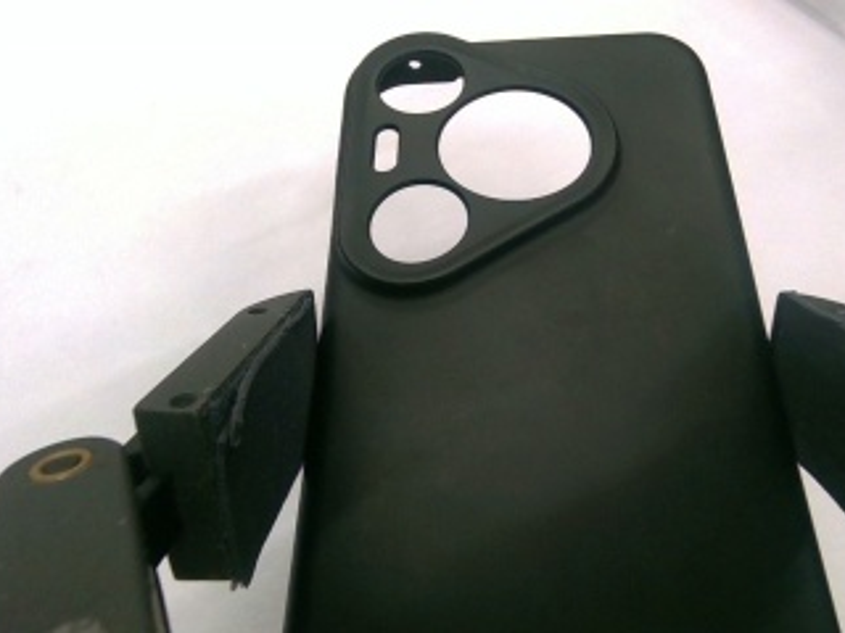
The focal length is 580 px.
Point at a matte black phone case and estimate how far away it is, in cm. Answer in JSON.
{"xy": [555, 489], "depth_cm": 8.4}
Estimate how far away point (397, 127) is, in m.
0.11
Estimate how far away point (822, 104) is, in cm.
24.6
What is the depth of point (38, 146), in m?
0.19
